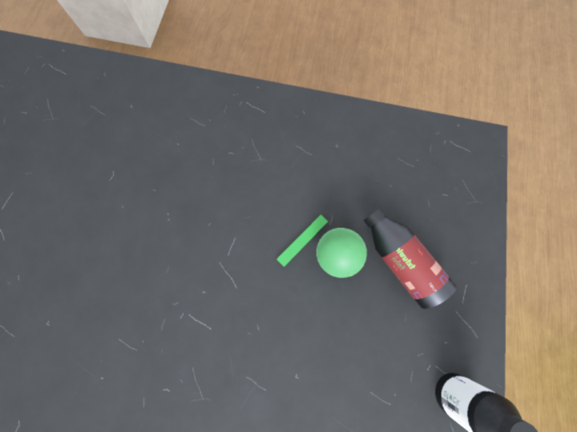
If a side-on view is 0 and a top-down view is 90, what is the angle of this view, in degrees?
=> About 76 deg.
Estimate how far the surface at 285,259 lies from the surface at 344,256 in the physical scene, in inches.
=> About 4 inches.
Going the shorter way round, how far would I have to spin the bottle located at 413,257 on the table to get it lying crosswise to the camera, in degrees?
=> About 54 deg.
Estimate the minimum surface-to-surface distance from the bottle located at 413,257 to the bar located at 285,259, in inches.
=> About 2 inches.
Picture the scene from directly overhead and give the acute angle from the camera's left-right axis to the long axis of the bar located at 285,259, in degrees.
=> About 45 deg.
